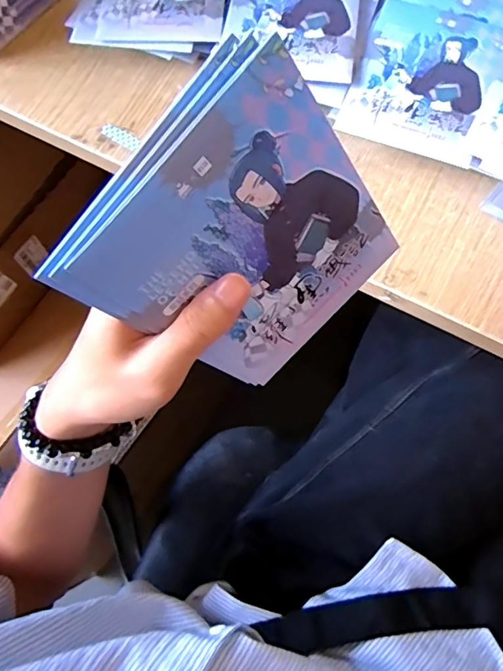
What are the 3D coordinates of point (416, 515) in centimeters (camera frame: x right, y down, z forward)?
(13.9, 15.2, 43.2)

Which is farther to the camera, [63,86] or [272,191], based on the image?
[63,86]

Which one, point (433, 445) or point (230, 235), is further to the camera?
point (433, 445)

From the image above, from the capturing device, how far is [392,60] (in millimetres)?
427

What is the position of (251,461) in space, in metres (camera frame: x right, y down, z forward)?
(0.000, 0.158, 0.642)

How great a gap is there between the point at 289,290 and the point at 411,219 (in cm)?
21.2

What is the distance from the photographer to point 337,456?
1.609 feet

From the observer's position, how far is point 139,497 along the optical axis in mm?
1127

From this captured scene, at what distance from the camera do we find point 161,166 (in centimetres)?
17.8

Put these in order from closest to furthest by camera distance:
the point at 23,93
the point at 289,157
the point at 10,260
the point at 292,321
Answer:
1. the point at 289,157
2. the point at 292,321
3. the point at 23,93
4. the point at 10,260

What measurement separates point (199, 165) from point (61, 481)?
0.255m

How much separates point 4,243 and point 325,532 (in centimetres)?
56.6

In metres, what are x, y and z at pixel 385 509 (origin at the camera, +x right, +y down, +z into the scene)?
(0.116, 0.150, 0.442)

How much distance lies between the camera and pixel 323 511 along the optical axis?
46.2cm

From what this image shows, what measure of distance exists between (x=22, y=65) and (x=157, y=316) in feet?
1.325

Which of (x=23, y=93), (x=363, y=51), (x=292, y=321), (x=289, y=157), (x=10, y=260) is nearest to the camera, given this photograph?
(x=289, y=157)

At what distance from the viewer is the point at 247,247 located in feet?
0.730

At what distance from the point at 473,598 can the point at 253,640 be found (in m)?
0.213

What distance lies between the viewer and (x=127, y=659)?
12.29 inches

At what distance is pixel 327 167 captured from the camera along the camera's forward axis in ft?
0.711

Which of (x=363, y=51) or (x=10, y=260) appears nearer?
(x=363, y=51)

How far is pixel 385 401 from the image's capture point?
497 millimetres

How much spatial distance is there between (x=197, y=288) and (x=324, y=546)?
12.54 inches
